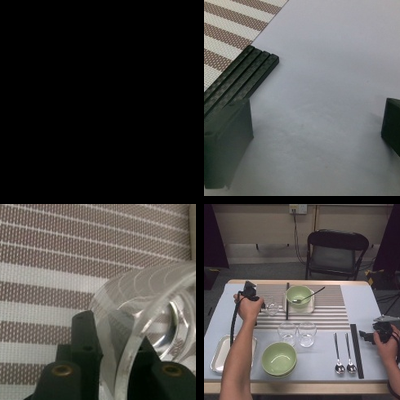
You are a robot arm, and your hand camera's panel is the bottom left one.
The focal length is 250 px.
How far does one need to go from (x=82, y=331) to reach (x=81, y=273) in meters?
0.07

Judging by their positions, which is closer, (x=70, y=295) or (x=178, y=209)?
(x=70, y=295)

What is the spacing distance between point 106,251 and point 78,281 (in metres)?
0.03

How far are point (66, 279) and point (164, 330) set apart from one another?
0.08 m

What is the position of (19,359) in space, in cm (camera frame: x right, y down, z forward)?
(-4.3, 3.2, 13.0)

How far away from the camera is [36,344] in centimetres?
13.5

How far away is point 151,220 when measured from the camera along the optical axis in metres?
0.19

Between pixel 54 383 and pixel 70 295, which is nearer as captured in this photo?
pixel 54 383

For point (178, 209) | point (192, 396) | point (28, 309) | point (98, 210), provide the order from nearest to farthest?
1. point (192, 396)
2. point (28, 309)
3. point (98, 210)
4. point (178, 209)

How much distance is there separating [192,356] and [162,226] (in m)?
0.10

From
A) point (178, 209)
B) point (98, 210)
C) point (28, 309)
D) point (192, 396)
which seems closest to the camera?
point (192, 396)

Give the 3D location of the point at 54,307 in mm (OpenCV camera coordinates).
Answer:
(-26, 3, 144)

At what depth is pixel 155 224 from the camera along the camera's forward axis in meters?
0.19

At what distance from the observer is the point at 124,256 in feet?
0.57

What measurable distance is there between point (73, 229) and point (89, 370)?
11.0 centimetres

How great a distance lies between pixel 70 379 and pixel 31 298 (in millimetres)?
84

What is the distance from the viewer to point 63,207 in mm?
162

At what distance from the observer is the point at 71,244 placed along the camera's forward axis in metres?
0.16

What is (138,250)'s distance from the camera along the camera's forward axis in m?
0.18

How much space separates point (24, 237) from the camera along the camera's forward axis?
5.78 inches

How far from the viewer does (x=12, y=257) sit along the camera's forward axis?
0.14 m

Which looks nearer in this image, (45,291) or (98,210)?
(45,291)

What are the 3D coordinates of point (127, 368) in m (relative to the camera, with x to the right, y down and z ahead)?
(0.009, 0.021, 0.077)
